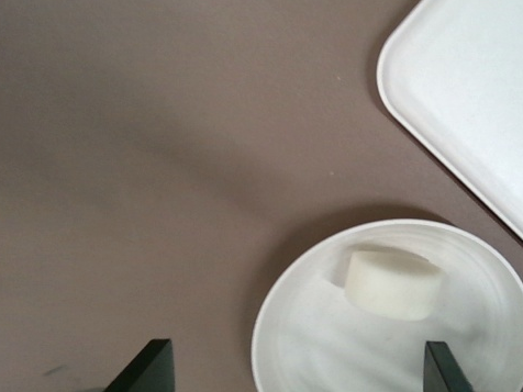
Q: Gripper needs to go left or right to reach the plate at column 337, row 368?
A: right
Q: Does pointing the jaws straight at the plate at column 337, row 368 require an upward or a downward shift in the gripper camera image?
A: down
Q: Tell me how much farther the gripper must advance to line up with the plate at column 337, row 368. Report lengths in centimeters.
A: 15.0
